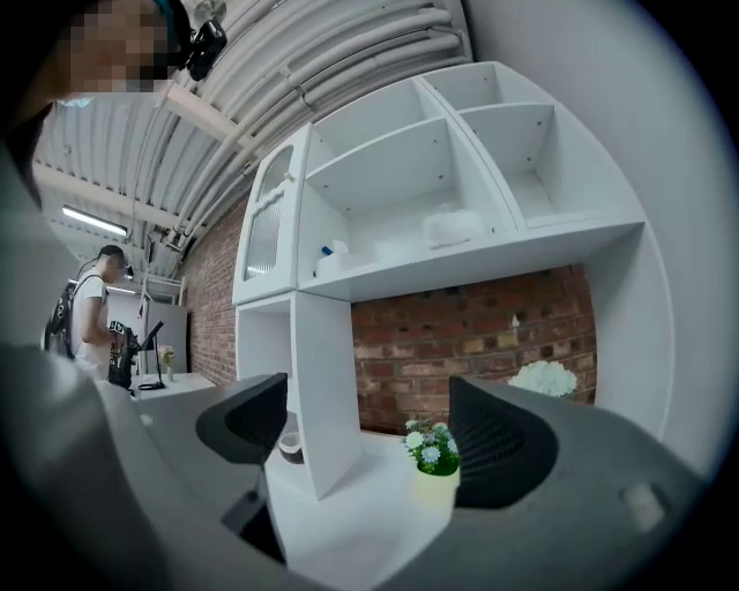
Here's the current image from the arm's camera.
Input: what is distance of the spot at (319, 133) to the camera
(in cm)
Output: Looks like 50.8 centimeters.
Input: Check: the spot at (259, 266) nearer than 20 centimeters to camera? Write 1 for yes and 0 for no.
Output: 0
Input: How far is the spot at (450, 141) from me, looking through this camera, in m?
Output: The camera is 0.299 meters from the spot at (450, 141).
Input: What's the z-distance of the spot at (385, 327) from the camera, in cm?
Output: Somewhere near 57.0 centimeters.
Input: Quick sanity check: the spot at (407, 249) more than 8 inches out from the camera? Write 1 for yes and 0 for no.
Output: 1
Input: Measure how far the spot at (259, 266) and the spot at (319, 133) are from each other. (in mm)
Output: 549 millimeters or so.
